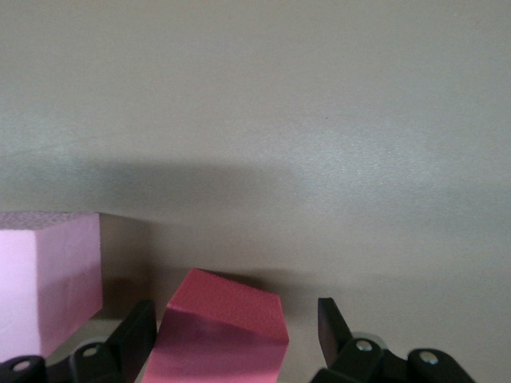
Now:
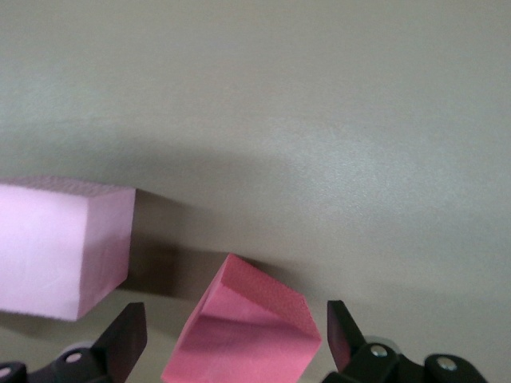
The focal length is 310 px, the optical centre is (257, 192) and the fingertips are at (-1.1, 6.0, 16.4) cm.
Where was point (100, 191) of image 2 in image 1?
[54, 221]
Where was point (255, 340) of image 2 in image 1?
[218, 350]
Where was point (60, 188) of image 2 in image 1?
[7, 225]
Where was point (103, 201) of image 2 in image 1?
[56, 232]
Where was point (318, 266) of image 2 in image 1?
[300, 267]
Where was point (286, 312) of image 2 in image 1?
[248, 319]
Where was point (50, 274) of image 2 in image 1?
[4, 317]
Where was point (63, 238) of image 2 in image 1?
[13, 278]
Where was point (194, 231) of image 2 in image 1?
[166, 249]
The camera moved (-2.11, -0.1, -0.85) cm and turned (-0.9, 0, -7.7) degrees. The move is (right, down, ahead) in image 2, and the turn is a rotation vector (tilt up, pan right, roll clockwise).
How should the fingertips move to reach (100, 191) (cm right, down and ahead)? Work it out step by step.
In image 1: (54, 221)
Lens distortion: small
Corrected for the turn = (54, 221) rotated by (0.9, 0, 7.7) degrees = (52, 189)
Parallax in x = 52 - 100 = -48 px
Pixels from centre = 52 - 257 = -205 px
Depth = (focal length * move right - pixels from centre * move ahead) / parallax = (310 * (-2.11) - (-205) * (-0.85)) / (-48) = (-654.1 - 174.25) / (-48) = -828.35 / (-48) = 17.3 cm
Right of the camera = (x - centre x) * depth / focal length = (100 - 257) * 17.3 / 310 = -8.8 cm
Down from the camera = (y - centre y) * depth / focal length = (191 - 192) * 17.3 / 310 = -0.1 cm
From the fingertips = (right, down, depth) - fingertips = (-8.8, -0.1, 17.3) - (-1.1, 6.0, 16.4) = (-7.7, -6.1, 0.9) cm
Between the fingers? no
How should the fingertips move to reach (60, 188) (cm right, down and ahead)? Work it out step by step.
In image 1: (7, 225)
Lens distortion: small
Corrected for the turn = (7, 225) rotated by (0.9, 0, 7.7) degrees = (5, 186)
Parallax in x = 5 - 60 = -55 px
Pixels from centre = 5 - 257 = -252 px
Depth = (focal length * move right - pixels from centre * move ahead) / parallax = (310 * (-2.11) - (-252) * (-0.85)) / (-55) = (-654.1 - 214.2) / (-55) = -868.3 / (-55) = 15.8 cm
Right of the camera: about -10.2 cm
Down from the camera: about -0.2 cm
From the fingertips = (right, down, depth) - fingertips = (-10.2, -0.2, 15.8) - (-1.1, 6.0, 16.4) = (-9.1, -6.2, -0.6) cm
Between the fingers? no
